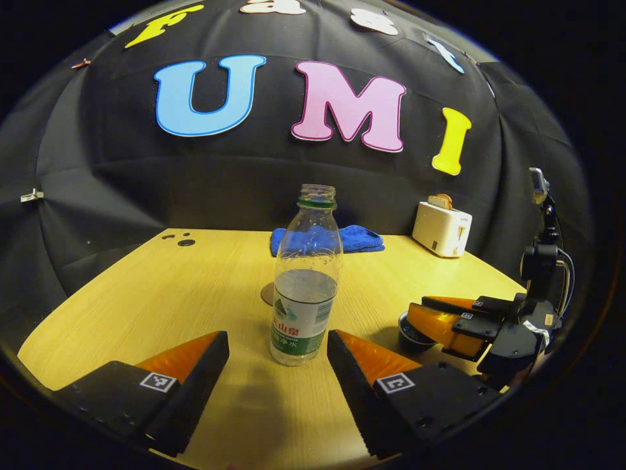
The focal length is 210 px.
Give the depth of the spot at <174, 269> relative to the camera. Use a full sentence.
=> Seen from the camera, the spot at <174, 269> lies at a depth of 0.378 meters.
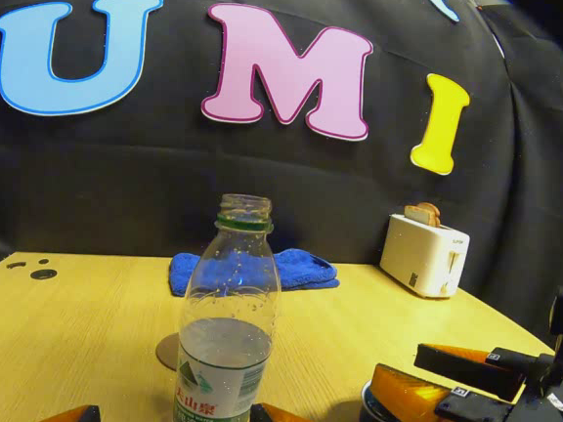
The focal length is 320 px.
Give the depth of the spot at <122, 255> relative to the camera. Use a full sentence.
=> Seen from the camera, the spot at <122, 255> lies at a depth of 0.569 meters.
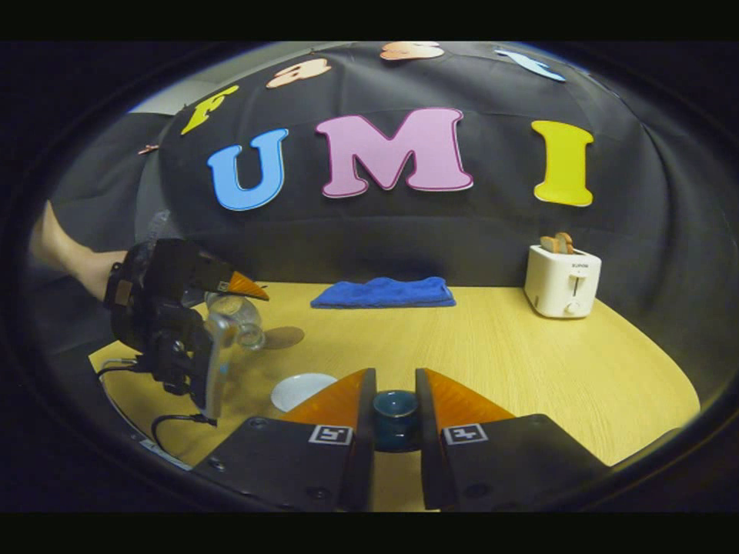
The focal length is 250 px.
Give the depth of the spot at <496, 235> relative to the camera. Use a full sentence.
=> Seen from the camera, the spot at <496, 235> lies at a depth of 0.568 meters.
